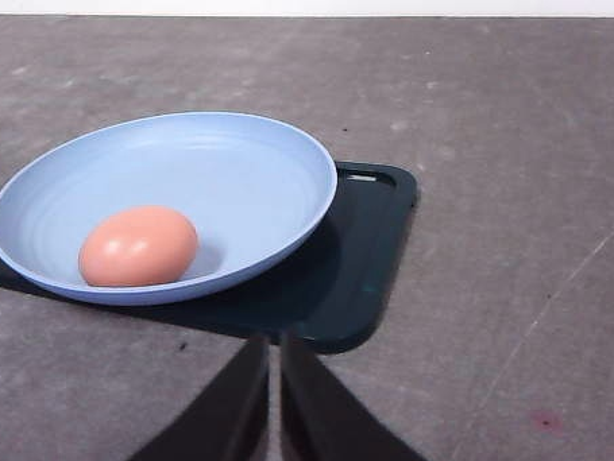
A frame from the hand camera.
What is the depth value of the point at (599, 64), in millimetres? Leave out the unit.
546
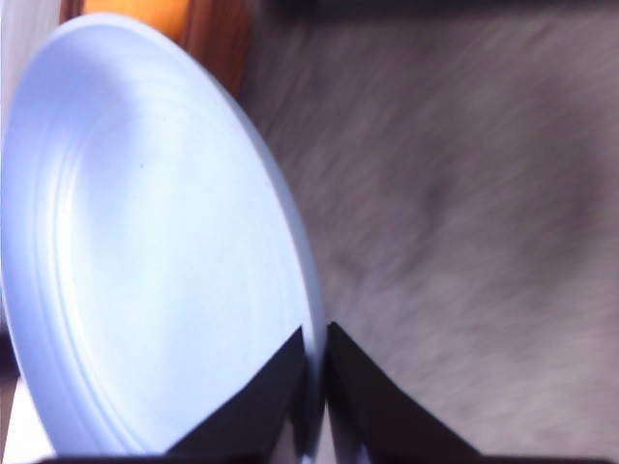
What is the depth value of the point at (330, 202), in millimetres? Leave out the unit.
253
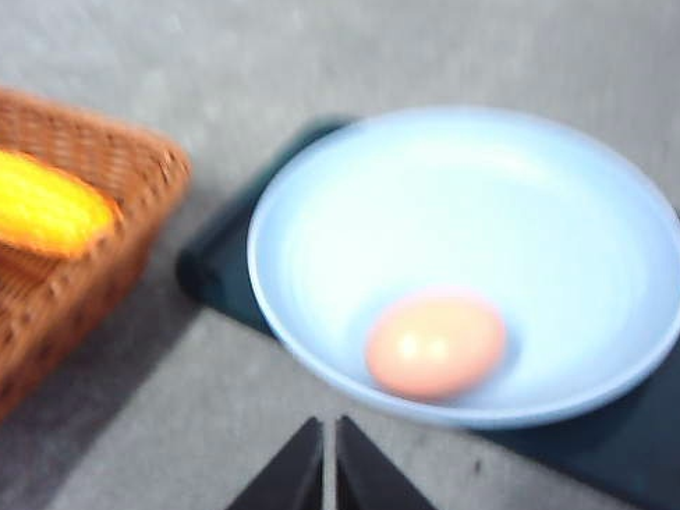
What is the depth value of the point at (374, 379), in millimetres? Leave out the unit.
249
